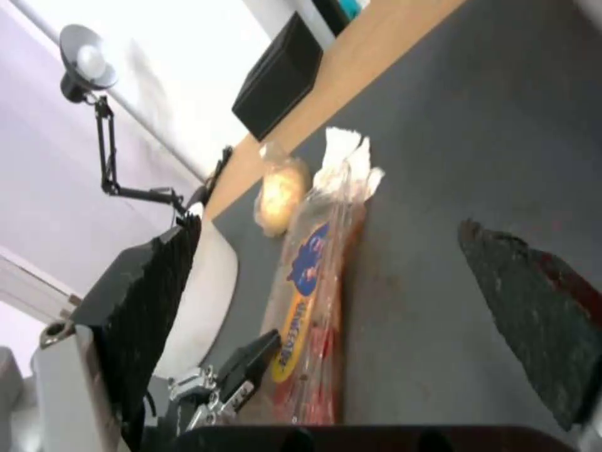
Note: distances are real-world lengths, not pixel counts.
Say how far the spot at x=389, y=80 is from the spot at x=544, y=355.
Taking depth into account, the spot at x=389, y=80 and the spot at x=544, y=355 are 38.8 centimetres apart.
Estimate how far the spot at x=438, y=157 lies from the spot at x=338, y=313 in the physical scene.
The real-world distance between the spot at x=338, y=313 and the spot at x=438, y=157 is approximately 14.6 centimetres.
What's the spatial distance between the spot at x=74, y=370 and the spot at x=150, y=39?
The real-world distance between the spot at x=74, y=370 and the spot at x=150, y=39 is approximately 96.7 centimetres.
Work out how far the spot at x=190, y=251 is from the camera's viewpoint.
The camera sees the spot at x=190, y=251 at a depth of 11.9 centimetres.
